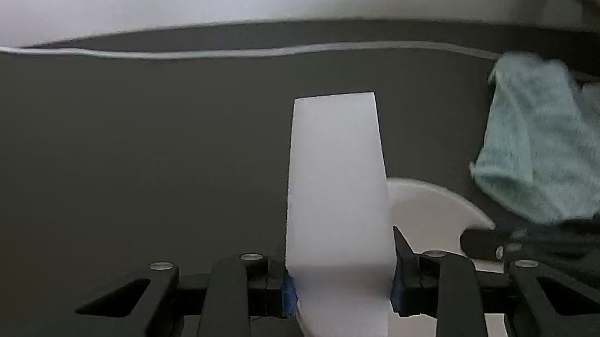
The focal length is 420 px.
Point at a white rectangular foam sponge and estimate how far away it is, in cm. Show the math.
Position in the image: (340, 247)
Opposite edges: (287, 222), (390, 222)
Apparent size = 390 − 287 = 103 px
Real size ≈ 2.6 cm
Depth = focal length × real size / apparent size = 420 × 2.6 / 103 = 10.6 cm
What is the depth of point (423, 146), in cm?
33.6
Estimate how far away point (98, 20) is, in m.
0.39
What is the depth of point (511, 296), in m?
0.09
